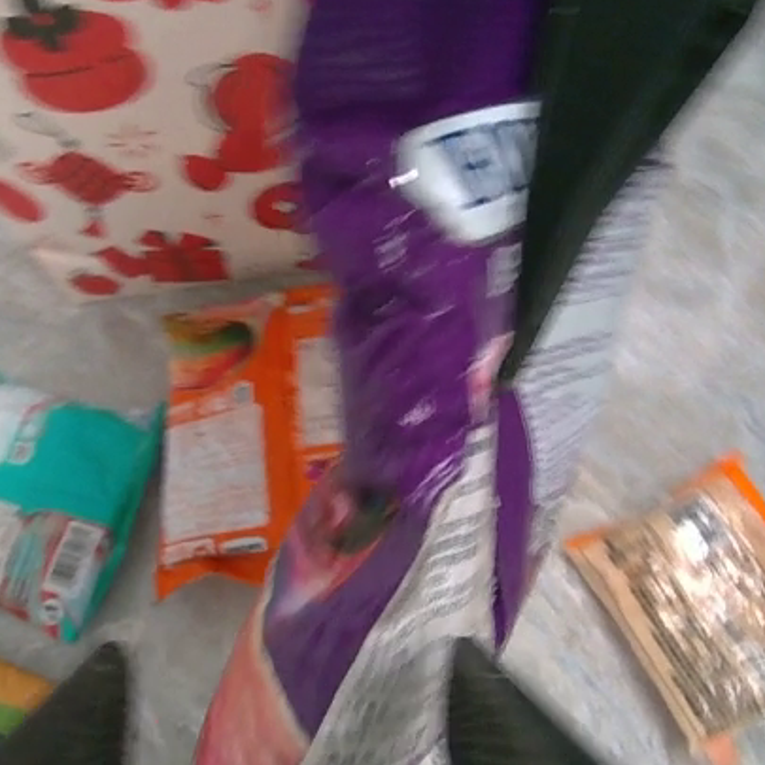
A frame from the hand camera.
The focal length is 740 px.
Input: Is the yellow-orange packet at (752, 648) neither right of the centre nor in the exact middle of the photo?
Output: no
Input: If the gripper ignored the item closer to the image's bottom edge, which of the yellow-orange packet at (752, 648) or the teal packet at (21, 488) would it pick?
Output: the teal packet
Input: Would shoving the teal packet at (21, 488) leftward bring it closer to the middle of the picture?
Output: no
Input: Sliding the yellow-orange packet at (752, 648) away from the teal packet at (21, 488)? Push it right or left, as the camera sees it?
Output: right
